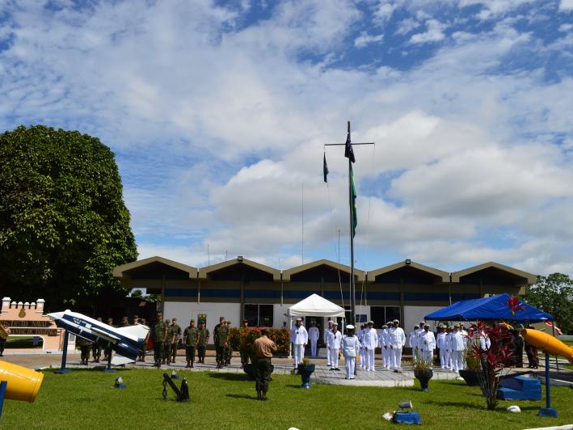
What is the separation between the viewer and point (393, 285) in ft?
94.9

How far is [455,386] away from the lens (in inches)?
617

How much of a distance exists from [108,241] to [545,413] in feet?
92.7

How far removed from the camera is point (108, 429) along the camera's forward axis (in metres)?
9.03

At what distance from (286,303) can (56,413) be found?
18.5 meters

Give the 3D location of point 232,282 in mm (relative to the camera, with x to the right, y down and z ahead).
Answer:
(-2914, 3640, 28312)

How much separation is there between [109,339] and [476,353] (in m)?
12.1

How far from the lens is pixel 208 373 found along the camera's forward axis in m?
17.2

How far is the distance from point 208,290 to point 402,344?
12.0m

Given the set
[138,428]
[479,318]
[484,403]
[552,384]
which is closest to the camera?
[138,428]

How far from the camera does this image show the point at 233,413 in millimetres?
10738

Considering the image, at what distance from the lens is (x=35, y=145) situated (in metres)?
31.2

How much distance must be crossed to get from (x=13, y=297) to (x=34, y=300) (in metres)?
1.14

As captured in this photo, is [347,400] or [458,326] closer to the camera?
[347,400]

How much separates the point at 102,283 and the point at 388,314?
17423 millimetres

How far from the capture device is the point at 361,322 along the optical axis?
1127 inches

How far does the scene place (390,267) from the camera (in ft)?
90.6

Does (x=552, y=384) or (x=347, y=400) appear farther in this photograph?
(x=552, y=384)

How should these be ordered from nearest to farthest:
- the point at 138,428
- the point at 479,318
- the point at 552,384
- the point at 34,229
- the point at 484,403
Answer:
the point at 138,428 → the point at 484,403 → the point at 552,384 → the point at 479,318 → the point at 34,229

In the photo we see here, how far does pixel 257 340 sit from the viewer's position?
1366 centimetres

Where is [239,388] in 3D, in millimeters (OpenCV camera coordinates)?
(-1278, 4735, 14341)

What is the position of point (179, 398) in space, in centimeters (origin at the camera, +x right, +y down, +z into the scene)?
(-244, 417, 1197)
